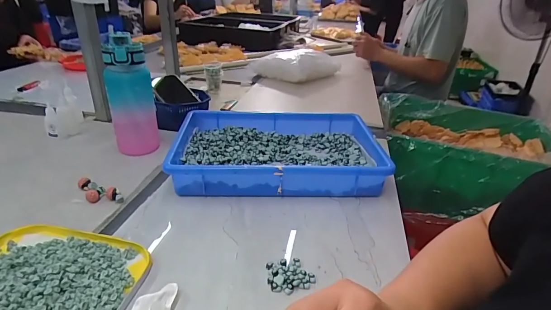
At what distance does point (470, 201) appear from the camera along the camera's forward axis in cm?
95.2

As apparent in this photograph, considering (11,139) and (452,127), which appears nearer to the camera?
(11,139)

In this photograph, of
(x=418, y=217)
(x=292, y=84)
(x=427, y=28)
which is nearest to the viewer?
(x=418, y=217)

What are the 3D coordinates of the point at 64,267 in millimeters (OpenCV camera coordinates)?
(-238, 127, 377)

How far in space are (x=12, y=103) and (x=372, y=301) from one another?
3.352 ft

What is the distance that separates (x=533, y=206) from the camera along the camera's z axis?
0.935ft

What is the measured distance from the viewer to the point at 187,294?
1.248 ft

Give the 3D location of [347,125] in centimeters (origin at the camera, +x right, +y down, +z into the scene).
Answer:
(15.7, -6.5, 73.5)

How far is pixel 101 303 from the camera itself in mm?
352

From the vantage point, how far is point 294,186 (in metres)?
0.54

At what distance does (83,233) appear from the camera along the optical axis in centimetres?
44.5

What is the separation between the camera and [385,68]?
1521 mm

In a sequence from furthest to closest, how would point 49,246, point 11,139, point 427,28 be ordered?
point 427,28 > point 11,139 > point 49,246

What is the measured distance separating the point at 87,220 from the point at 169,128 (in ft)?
1.08

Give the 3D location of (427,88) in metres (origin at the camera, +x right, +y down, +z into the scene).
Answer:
(0.638, -0.280, 1.402)

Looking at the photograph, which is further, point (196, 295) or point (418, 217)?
point (418, 217)

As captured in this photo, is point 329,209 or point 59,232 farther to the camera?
point 329,209

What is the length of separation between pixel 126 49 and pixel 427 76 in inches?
47.66

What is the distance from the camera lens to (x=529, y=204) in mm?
294

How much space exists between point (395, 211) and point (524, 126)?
0.97 metres

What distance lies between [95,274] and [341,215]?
34.2cm

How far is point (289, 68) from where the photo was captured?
1141mm

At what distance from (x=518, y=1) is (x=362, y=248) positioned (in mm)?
2610
